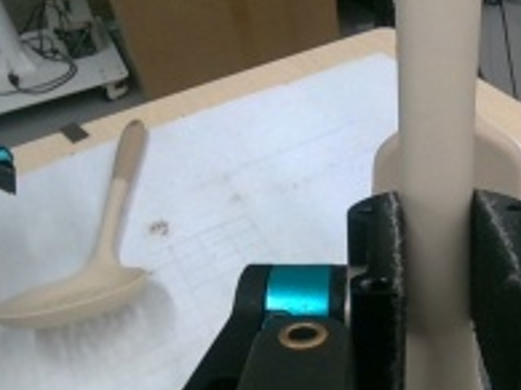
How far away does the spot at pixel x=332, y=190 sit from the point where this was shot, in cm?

53.4 centimeters

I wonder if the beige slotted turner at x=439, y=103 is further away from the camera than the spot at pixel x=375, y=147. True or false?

false

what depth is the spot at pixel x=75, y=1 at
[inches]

95.9 inches

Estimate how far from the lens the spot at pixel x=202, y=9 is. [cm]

199.1 centimeters

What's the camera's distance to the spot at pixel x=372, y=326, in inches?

3.0 inches

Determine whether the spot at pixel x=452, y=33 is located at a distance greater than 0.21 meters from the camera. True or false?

false

